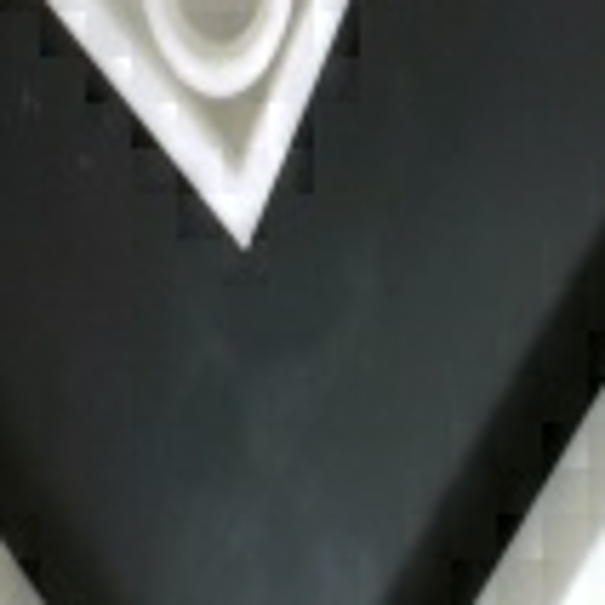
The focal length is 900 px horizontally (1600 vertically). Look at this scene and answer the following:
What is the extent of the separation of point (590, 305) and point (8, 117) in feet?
0.481

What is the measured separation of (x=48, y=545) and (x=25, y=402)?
0.021m

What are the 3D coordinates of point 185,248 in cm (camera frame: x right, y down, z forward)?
(-2.9, -0.7, 22.2)

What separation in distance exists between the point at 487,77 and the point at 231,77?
2.76 inches

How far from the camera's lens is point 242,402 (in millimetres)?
227

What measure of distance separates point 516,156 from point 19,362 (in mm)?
126

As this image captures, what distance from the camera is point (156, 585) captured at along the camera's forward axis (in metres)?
0.231

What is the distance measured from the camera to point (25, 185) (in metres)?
0.218

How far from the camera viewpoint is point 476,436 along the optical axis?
0.232m

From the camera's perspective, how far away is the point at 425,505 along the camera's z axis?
233 mm

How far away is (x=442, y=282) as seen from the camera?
0.745 feet

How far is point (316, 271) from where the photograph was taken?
0.737ft

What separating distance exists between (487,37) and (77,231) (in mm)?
104

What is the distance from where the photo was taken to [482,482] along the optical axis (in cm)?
23.4

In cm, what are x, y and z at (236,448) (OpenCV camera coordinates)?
(-1.7, 2.1, 22.8)

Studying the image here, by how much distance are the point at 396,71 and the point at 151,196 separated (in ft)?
0.204

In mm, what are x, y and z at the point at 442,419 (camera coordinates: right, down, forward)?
(36, 17, 231)

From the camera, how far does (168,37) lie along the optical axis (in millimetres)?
187
